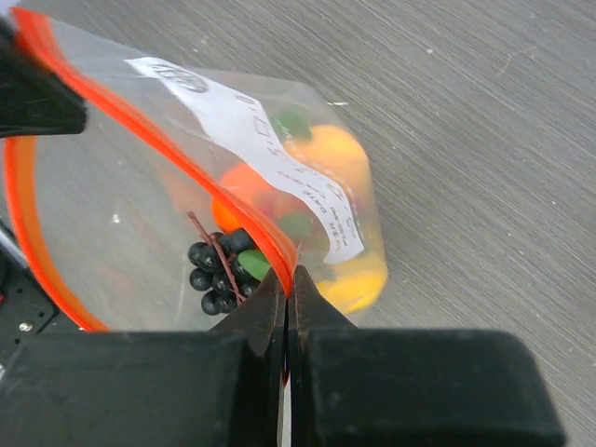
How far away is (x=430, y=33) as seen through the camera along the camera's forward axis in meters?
0.421

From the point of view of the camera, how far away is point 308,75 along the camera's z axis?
1.408 ft

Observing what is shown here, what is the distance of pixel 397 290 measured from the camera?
0.385m

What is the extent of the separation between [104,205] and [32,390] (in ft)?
1.477

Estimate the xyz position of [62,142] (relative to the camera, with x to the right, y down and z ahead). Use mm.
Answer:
(-286, -105, 450)

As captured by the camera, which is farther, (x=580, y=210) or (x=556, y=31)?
(x=556, y=31)

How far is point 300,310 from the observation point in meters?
0.094

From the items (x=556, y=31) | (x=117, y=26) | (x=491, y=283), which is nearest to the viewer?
(x=491, y=283)

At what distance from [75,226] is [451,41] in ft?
1.608

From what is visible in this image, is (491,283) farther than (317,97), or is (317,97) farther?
(317,97)

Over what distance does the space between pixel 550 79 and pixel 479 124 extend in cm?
9.4

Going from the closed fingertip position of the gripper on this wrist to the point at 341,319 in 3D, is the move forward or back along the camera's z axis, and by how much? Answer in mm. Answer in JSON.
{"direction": "back", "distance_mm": 62}

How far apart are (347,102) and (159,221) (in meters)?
0.256

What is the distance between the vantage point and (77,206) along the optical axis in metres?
0.436

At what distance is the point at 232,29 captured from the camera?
44.8 cm

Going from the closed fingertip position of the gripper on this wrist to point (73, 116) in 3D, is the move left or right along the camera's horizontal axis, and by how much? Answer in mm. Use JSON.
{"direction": "left", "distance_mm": 97}

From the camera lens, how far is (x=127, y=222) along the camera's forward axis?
426mm

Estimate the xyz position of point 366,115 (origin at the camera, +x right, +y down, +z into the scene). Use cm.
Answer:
(8.3, -12.7, 41.5)

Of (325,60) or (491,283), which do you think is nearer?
(491,283)

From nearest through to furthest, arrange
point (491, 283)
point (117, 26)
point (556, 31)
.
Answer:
point (491, 283), point (556, 31), point (117, 26)

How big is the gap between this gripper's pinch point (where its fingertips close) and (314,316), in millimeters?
59

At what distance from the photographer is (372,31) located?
1.409 feet

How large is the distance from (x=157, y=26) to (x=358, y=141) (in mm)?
295

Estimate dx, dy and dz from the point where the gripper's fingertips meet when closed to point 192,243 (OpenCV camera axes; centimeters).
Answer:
(-11.2, 0.0, 26.5)

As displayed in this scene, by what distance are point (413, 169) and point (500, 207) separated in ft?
0.326

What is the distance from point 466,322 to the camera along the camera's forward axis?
1.225ft

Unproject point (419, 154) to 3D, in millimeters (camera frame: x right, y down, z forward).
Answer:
(140, -81, 403)
